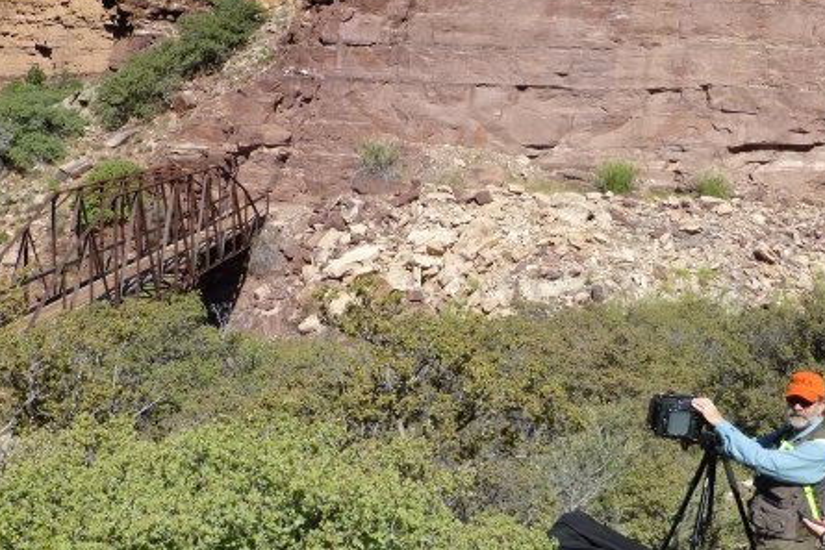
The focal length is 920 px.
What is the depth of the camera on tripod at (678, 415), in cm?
490.4
